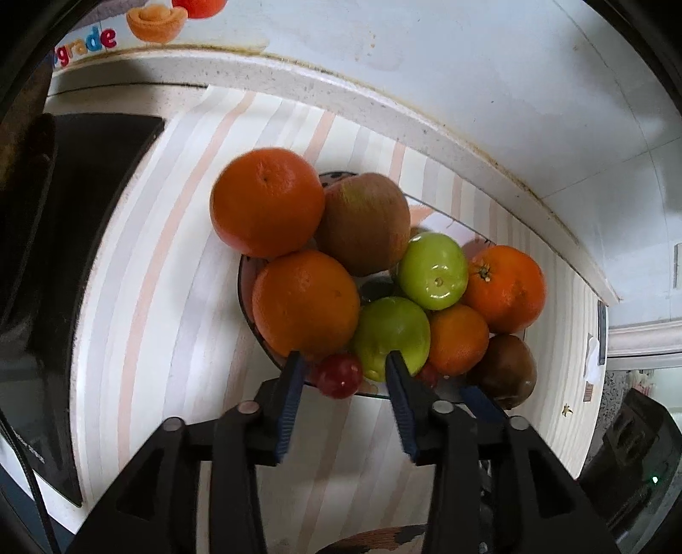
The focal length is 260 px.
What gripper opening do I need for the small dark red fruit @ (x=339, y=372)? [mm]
26
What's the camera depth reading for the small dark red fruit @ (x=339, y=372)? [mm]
139
